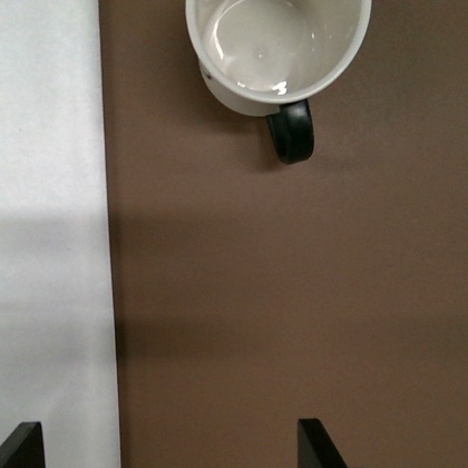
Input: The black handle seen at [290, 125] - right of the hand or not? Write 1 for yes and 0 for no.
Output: 1
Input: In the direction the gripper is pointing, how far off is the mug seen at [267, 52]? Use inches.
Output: approximately 6.3 inches
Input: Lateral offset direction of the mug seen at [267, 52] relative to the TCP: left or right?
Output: right
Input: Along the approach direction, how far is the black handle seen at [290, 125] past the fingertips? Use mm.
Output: approximately 109 millimeters
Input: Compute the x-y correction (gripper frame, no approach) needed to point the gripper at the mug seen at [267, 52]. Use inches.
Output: 2.4 inches to the right, 7.7 inches up
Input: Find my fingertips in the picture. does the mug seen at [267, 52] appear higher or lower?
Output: higher
